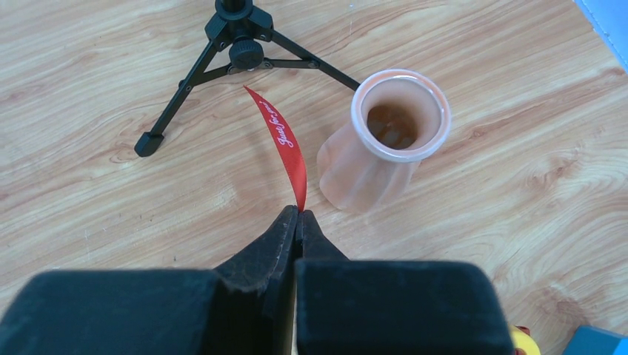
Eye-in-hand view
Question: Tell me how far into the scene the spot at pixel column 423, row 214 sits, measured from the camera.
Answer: 0.243 m

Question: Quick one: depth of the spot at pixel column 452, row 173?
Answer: 0.250 m

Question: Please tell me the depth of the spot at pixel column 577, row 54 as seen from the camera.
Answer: 0.274 m

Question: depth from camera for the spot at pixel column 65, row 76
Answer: 0.260 m

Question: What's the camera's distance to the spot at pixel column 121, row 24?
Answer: 0.271 m

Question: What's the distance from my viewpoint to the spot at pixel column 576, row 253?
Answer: 0.239 m

